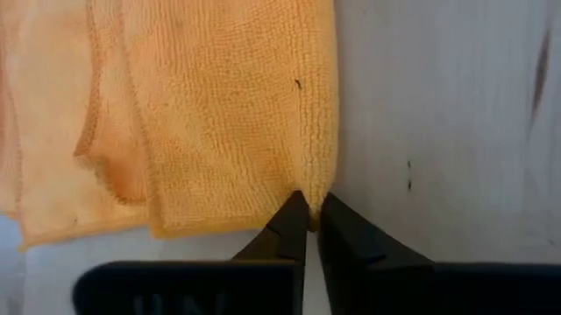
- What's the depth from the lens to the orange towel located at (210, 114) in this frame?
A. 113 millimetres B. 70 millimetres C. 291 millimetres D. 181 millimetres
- A. 113 millimetres
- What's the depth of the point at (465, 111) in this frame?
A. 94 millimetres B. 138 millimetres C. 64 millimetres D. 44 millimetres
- A. 94 millimetres
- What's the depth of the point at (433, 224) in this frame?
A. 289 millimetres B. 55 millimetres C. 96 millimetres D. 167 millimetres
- C. 96 millimetres
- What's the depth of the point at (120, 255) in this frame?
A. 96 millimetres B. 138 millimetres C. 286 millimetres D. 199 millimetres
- B. 138 millimetres
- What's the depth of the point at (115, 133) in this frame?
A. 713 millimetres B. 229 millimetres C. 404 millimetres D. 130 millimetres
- D. 130 millimetres
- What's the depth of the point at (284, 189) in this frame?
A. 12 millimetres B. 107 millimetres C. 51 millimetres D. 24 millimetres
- B. 107 millimetres
